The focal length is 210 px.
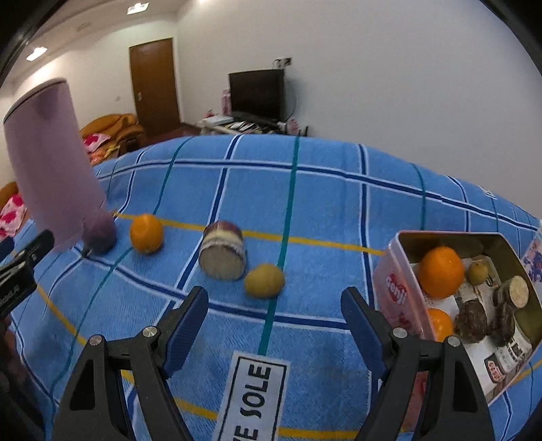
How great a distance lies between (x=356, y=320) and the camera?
91mm

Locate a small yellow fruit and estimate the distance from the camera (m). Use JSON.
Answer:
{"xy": [264, 280], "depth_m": 0.143}

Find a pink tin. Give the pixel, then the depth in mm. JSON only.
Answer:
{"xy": [395, 288], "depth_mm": 127}

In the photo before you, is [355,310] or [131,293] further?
[131,293]

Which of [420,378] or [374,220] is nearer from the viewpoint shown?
[420,378]

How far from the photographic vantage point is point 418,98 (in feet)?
2.383

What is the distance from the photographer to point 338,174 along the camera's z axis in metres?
0.212

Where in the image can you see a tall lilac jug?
(51, 170)

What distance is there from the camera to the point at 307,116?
139.7cm

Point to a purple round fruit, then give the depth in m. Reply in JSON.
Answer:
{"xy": [99, 231], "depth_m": 0.164}

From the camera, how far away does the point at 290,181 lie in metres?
0.216

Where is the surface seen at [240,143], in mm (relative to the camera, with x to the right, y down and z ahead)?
(-40, -112, 238)

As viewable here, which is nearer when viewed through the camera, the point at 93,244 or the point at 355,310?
the point at 355,310

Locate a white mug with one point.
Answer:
(534, 251)

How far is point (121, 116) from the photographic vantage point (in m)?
2.427

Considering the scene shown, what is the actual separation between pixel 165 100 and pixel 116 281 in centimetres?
443.8

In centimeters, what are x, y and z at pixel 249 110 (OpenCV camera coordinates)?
(-21.2, -112.7, 166.7)

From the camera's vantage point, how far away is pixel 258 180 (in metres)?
0.220

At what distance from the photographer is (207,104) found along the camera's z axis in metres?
2.524

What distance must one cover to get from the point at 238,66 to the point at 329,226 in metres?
2.324

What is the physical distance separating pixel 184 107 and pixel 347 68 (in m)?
3.554

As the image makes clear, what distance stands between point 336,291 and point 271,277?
5.6cm
